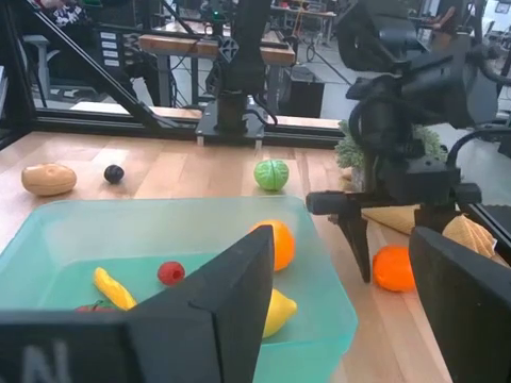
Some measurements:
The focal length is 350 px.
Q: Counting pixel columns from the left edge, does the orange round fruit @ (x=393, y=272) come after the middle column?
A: yes
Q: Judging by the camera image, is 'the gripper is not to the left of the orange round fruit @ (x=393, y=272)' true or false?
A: false
